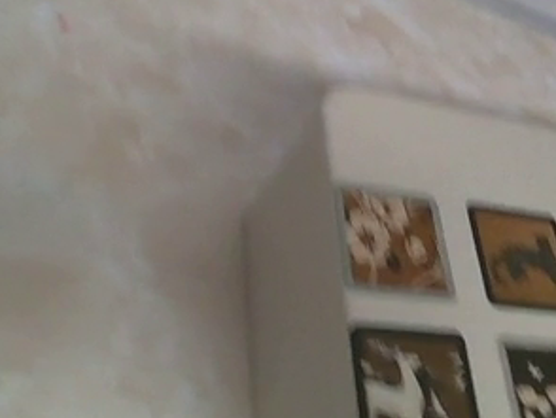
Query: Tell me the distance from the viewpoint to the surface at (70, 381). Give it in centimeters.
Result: 26.4 cm
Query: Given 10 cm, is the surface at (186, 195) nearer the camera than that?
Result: no
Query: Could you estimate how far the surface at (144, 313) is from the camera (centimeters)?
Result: 28.8 cm
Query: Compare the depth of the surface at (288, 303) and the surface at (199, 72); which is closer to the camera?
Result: the surface at (288, 303)
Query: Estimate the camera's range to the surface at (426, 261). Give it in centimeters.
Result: 24.1 cm
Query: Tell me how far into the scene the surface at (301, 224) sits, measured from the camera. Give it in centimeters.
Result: 26.4 cm
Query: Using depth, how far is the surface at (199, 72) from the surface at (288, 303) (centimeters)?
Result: 14.2 cm
